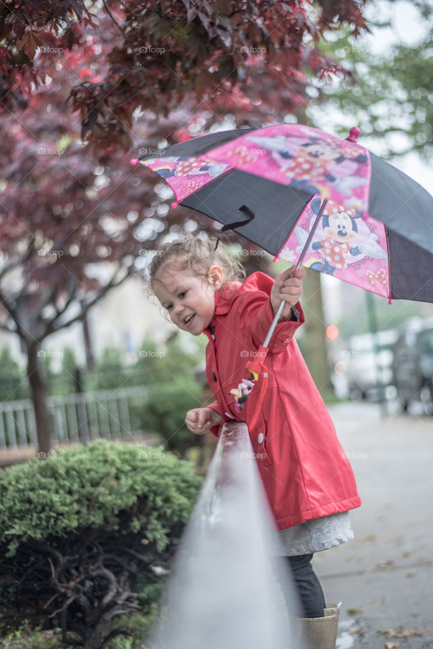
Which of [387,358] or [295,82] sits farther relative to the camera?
[387,358]

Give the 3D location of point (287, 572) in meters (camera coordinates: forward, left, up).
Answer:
(2.32, -0.25, -0.88)

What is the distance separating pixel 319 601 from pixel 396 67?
1020 cm

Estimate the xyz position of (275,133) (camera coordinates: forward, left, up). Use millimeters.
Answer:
(1942, -174, 567)

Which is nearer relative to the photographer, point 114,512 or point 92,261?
point 114,512

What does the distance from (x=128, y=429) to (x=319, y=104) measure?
611cm

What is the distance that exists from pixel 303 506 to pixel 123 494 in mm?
1031

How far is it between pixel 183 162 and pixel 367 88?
32.5 feet

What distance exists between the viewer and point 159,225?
5246 millimetres

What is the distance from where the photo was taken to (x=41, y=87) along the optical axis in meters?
4.71

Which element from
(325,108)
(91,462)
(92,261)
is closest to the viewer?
(91,462)

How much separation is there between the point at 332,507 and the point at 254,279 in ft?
2.86

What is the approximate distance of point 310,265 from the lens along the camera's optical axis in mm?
2625

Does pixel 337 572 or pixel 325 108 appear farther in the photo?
pixel 325 108

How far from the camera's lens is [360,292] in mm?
55688

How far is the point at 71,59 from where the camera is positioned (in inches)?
180

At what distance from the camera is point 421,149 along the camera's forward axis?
11016mm

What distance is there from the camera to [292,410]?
2.29 metres

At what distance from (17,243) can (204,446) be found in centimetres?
302

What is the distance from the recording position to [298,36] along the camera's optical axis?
10.2 ft

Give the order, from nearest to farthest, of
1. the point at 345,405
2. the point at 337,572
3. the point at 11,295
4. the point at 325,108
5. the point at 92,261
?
the point at 337,572 → the point at 92,261 → the point at 11,295 → the point at 325,108 → the point at 345,405

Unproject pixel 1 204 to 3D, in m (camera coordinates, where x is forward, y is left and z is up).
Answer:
(5.57, 1.82, 1.02)

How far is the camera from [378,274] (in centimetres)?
258
